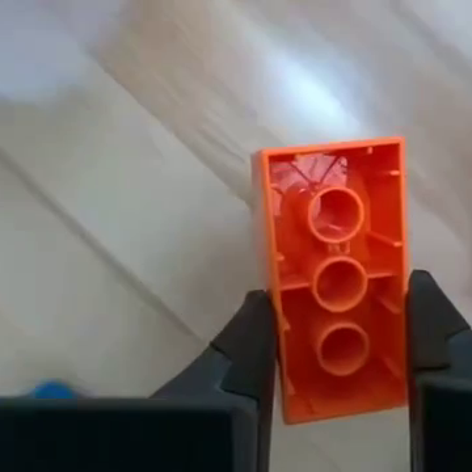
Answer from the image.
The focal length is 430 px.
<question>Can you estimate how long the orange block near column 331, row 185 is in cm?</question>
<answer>6.0</answer>
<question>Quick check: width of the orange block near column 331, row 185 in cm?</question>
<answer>3.0</answer>
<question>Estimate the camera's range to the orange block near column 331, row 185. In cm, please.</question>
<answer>9.5</answer>
